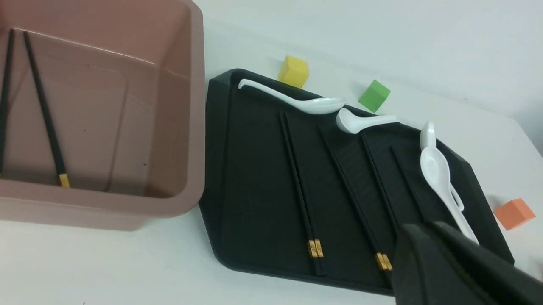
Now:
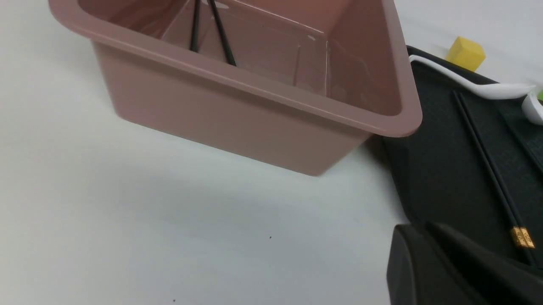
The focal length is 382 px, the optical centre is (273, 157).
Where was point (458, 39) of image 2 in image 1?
[286, 58]
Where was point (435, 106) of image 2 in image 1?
[260, 131]
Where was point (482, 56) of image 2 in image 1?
[307, 74]
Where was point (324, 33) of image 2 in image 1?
[155, 64]
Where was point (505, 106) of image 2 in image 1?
[323, 118]
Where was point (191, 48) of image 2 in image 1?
[1, 107]
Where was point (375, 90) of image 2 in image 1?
[178, 150]
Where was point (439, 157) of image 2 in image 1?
[255, 185]
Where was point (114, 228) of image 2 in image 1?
out of view
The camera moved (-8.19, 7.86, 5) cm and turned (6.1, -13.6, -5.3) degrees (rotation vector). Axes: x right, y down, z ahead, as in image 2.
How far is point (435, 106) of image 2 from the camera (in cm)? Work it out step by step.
In image 1: (260, 131)
Lens distortion: small
Corrected for the turn = (260, 131) rotated by (-6.1, 13.6, 5.3) degrees = (352, 175)
Shift in x = 352 - 435 = -83 px
Pixels from centre = 352 - 273 = 79 px
Depth = (focal length * move right - pixels from centre * move ahead) / shift = (382 * (-8.19) - 79 * 5) / (-83) = (-3128.58 - 395) / (-83) = -3523.58 / (-83) = 42.5 cm
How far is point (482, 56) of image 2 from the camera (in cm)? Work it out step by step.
In image 1: (307, 74)
Lens distortion: small
Corrected for the turn = (307, 74) rotated by (-6.1, 13.6, 5.3) degrees = (407, 121)
Shift in x = 407 - 482 = -75 px
Pixels from centre = 407 - 273 = 134 px
Depth = (focal length * move right - pixels from centre * move ahead) / shift = (382 * (-8.19) - 134 * 5) / (-75) = (-3128.58 - 670) / (-75) = -3798.58 / (-75) = 50.6 cm
